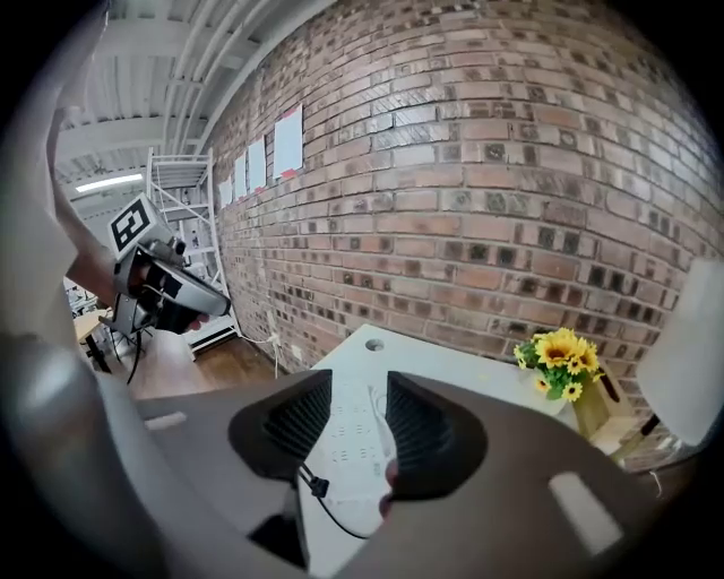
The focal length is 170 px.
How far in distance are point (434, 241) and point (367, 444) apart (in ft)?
1.513

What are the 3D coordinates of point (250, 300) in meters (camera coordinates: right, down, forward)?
(-0.885, 0.101, 1.216)

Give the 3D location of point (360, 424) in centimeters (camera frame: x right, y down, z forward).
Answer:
(-0.3, 23.7, 24.8)

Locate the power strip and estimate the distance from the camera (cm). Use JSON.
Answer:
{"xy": [354, 434], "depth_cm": 23.0}

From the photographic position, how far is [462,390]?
6.9 cm

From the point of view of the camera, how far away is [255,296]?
113.9 cm

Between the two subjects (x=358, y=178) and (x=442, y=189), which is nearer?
(x=442, y=189)

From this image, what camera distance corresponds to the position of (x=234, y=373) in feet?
3.855

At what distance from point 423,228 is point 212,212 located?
181.6cm

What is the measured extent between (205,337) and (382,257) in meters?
1.991

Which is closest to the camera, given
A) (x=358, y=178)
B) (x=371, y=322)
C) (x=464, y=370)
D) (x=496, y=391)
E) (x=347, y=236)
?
(x=496, y=391)

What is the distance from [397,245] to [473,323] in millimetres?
309

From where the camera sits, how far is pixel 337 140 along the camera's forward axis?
46.5cm

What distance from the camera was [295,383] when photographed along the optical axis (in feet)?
0.256

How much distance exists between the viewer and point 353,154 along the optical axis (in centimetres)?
45.6

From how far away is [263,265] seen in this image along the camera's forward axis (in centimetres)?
93.7

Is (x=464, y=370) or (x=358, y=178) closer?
(x=464, y=370)

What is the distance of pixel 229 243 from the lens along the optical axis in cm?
119.9
